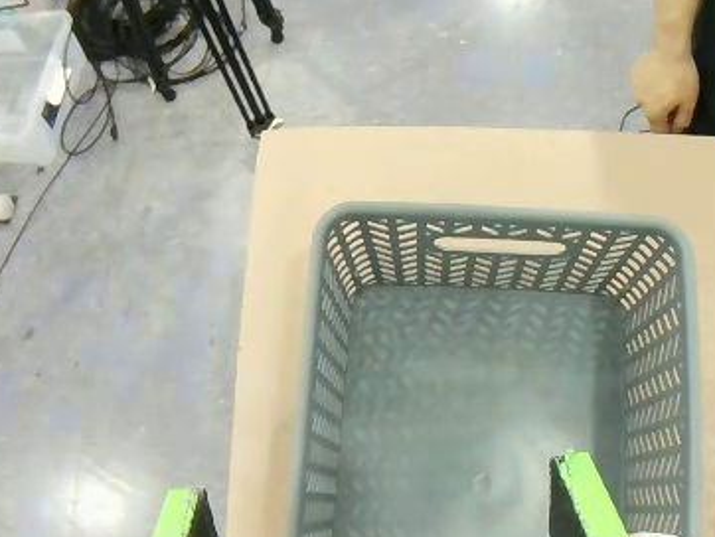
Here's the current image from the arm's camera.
The z-distance from the camera to the point at (210, 87) is 164 cm.
The point at (218, 83) lies at roughly 164 cm from the camera.
From where the picture was taken, the point at (360, 194) is about 56 cm away.
Of the point at (267, 362) and the point at (627, 239), the camera is farther from the point at (267, 362).
From the viewpoint of this photo, the point at (498, 395) is 49 cm away.
The range from the camera to the point at (518, 202) is 54 cm.
